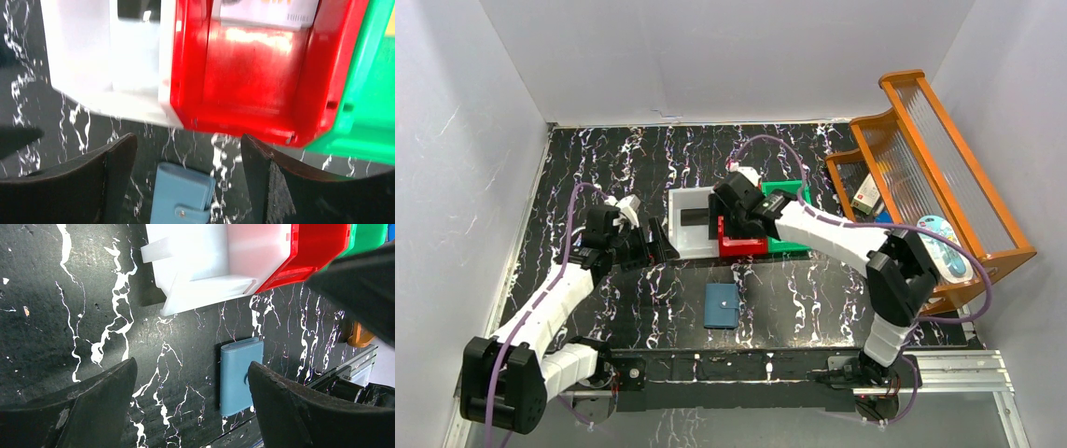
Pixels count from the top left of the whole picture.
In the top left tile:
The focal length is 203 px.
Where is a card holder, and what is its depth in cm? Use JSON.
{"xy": [182, 195], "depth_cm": 26.1}
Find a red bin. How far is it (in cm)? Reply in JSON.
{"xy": [251, 70], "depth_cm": 21.5}
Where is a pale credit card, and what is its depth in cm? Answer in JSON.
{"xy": [267, 9], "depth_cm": 18.9}
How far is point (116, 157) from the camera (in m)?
0.112
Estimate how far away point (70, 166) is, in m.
0.084
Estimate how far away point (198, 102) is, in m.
0.220
